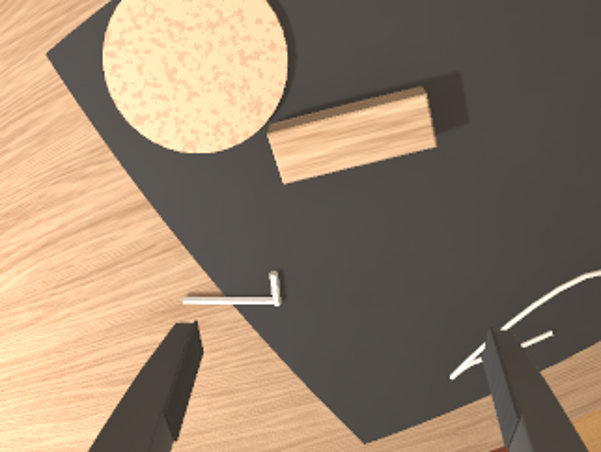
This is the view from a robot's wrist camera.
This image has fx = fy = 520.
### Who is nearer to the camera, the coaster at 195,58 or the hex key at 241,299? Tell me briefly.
the coaster

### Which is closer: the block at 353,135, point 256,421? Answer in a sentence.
The block at 353,135 is closer to the camera.

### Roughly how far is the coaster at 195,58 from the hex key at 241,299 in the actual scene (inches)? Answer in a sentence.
It's about 6.1 in.

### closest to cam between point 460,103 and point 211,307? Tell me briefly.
Looks like point 460,103.

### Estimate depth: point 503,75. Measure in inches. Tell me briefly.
10.0 in from the camera.

